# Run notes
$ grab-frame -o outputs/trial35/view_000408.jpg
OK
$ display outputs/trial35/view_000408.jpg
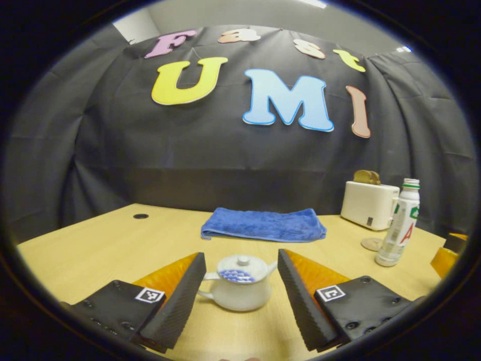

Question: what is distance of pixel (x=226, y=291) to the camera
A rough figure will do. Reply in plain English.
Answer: I'd estimate 14 centimetres.

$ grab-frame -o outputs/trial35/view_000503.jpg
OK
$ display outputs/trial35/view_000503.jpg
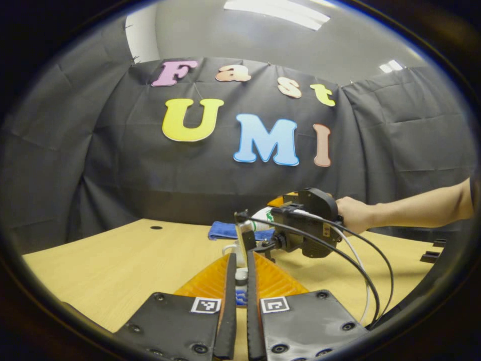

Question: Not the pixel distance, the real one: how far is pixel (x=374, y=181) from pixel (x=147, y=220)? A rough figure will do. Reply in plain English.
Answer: Somewhere around 142 centimetres.

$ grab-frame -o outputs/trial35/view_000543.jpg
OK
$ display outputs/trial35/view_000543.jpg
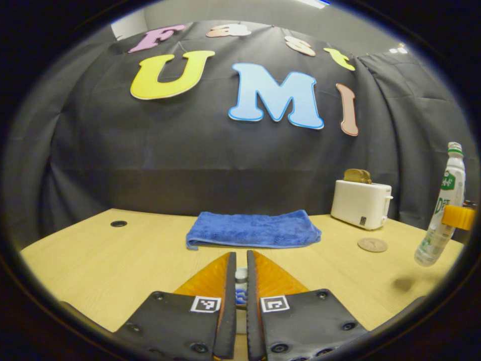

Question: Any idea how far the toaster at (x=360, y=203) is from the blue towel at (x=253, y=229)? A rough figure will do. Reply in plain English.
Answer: Approximately 39 centimetres.

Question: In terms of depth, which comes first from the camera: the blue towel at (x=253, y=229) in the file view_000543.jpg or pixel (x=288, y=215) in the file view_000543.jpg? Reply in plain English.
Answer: The blue towel at (x=253, y=229) in the file view_000543.jpg is nearer.

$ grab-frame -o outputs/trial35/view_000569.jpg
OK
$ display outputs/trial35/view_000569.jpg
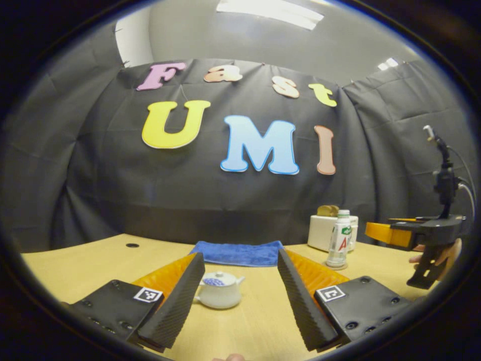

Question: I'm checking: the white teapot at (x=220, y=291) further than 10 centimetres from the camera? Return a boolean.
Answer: True

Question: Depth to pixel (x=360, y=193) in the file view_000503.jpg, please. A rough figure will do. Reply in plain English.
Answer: Depth: 85 centimetres.

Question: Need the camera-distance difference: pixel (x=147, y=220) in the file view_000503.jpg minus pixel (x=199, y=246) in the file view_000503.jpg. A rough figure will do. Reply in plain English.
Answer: About 25 centimetres further away.

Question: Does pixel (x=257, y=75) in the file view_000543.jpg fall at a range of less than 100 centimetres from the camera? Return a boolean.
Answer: True

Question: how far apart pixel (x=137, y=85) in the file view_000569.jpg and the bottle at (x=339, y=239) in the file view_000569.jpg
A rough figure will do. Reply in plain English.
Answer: approx 144 centimetres

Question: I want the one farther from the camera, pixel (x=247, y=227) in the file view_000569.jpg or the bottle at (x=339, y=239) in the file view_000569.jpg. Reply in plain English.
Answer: Pixel (x=247, y=227) in the file view_000569.jpg is farther.

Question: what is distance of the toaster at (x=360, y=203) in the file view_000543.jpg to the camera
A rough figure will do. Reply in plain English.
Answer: I'd estimate 44 centimetres.

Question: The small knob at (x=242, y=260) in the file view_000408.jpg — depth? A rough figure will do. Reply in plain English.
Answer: About 15 centimetres from the camera.

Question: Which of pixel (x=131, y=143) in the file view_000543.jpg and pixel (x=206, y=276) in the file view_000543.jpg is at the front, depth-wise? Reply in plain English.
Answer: That would be pixel (x=206, y=276) in the file view_000543.jpg.

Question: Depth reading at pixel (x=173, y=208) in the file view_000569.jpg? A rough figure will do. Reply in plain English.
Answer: 65 centimetres or so.

